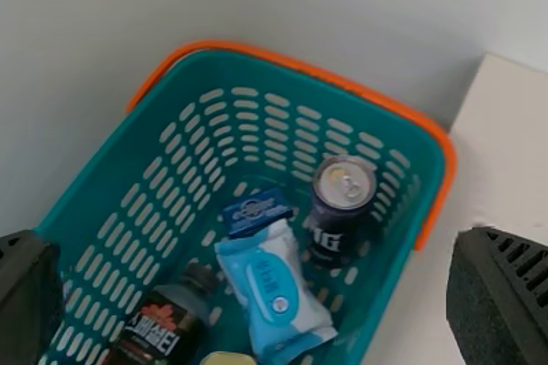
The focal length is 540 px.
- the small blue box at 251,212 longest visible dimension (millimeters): 73
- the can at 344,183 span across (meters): 0.051
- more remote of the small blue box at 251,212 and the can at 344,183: small blue box
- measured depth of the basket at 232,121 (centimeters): 57.6
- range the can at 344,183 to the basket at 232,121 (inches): 6.4
